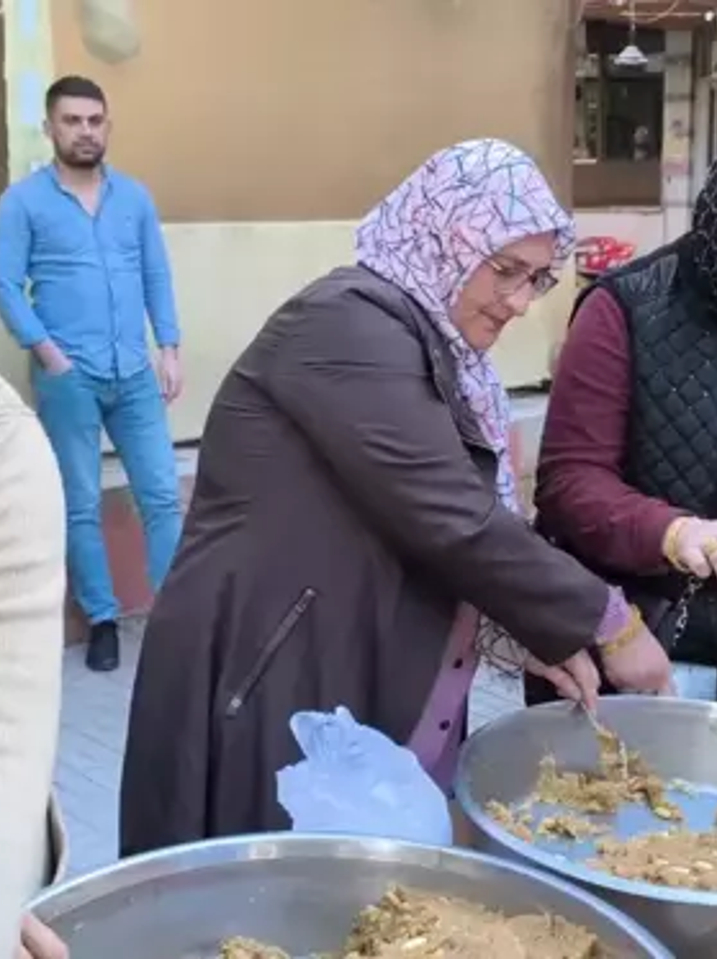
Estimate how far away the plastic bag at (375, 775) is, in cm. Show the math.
Opposite edges: (277, 798), (446, 798)
True size ~ 16.2 cm
Size in pixels = 446 - 277 = 169 px
Focal length ~ 1410 px
Distance from the camera = focal length * true size / size in pixels = 1410 * 16.2 / 169 = 135.2 cm
